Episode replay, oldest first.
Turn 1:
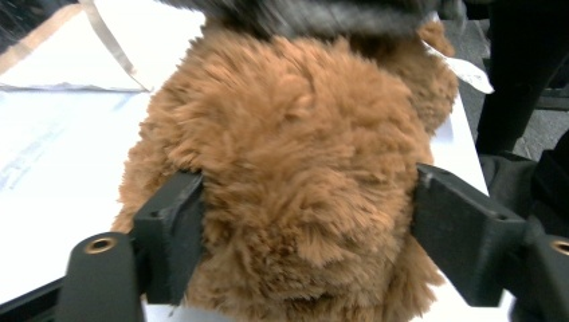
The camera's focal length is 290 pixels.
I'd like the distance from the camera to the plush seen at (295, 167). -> In this image, the depth of the plush seen at (295, 167) is roughly 0.082 meters.
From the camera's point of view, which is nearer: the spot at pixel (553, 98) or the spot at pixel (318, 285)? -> Checking the spot at pixel (553, 98) against the spot at pixel (318, 285), the one with less depth is the spot at pixel (318, 285).
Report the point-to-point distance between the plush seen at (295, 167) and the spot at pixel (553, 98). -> In the real scene, the plush seen at (295, 167) and the spot at pixel (553, 98) are separated by 1.274 meters, point to point.
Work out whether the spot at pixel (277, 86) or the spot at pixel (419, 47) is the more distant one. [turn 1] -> Of the spot at pixel (277, 86) and the spot at pixel (419, 47), the more remote from the camera is the spot at pixel (419, 47).
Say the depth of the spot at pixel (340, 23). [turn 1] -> Measured from the camera, the spot at pixel (340, 23) is 0.120 meters away.
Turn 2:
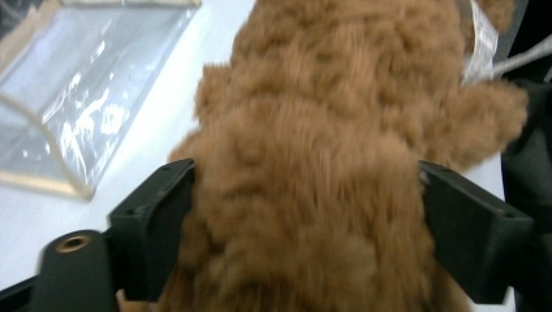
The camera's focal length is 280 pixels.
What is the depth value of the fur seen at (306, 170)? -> Seen from the camera, the fur seen at (306, 170) lies at a depth of 0.085 meters.
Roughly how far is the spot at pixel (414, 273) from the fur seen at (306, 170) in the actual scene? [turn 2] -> The distance separating the spot at pixel (414, 273) and the fur seen at (306, 170) is roughly 0.041 meters.
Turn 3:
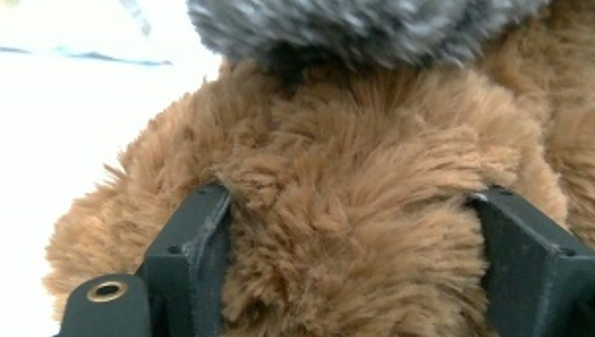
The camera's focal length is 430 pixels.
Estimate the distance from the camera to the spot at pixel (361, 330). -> Along the camera's viewing axis, the spot at pixel (361, 330) is 0.077 meters out.
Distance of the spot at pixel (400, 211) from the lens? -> The depth of the spot at pixel (400, 211) is 0.083 meters.
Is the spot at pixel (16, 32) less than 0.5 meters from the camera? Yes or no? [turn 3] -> Yes
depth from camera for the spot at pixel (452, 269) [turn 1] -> The estimated depth of the spot at pixel (452, 269) from the camera is 0.076 meters.
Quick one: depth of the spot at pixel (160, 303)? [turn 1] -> Along the camera's viewing axis, the spot at pixel (160, 303) is 0.069 meters out.
